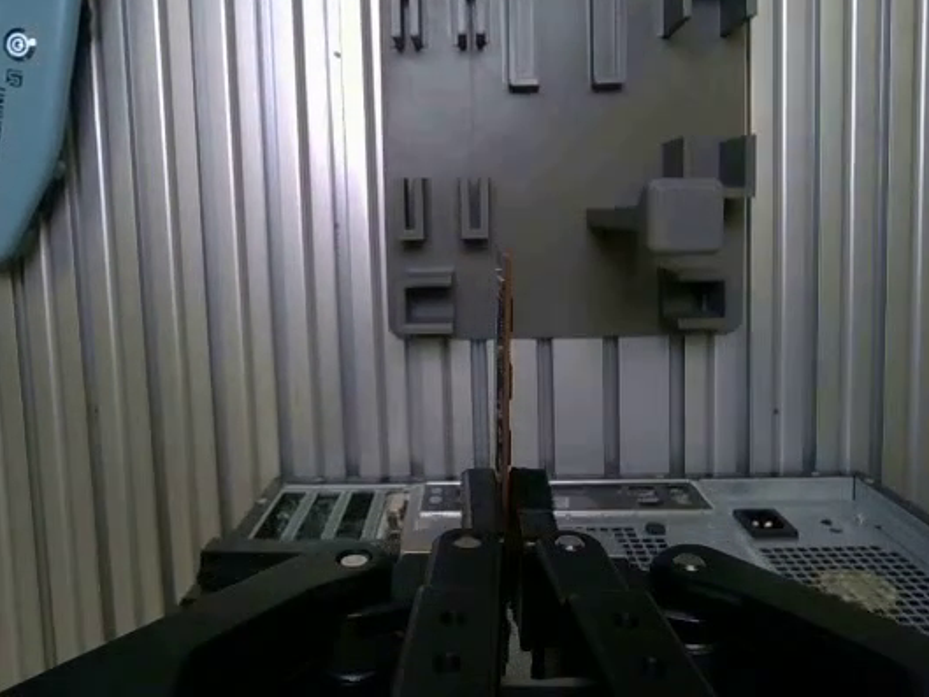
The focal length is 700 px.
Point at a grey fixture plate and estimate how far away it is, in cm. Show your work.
Position in the image: (545, 74)
Edges: (383, 148), (752, 142)
Apparent size = sqrt((752 - 383)^2 + (148 - 142)^2) = 369 px
Physical size: about 20.0 cm
Depth = focal length * physical size / apparent size = 700 * 20.0 / 369 = 37.9 cm
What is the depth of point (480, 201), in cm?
38.0
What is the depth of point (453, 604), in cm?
9.4
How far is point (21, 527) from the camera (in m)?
0.433
